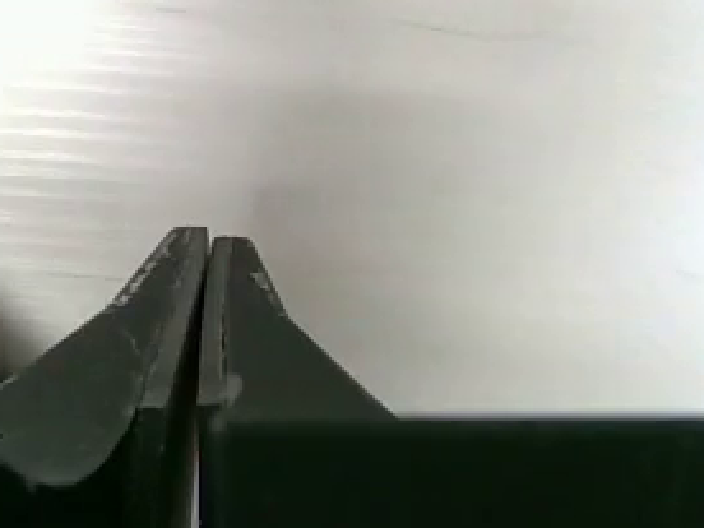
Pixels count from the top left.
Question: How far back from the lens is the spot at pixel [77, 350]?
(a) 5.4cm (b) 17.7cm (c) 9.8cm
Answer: (c) 9.8cm

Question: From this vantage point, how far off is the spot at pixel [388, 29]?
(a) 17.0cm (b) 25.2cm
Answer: (a) 17.0cm

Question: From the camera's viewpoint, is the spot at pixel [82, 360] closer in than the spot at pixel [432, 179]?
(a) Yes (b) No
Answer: (a) Yes

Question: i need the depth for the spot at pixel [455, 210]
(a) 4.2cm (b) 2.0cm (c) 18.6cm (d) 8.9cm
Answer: (c) 18.6cm

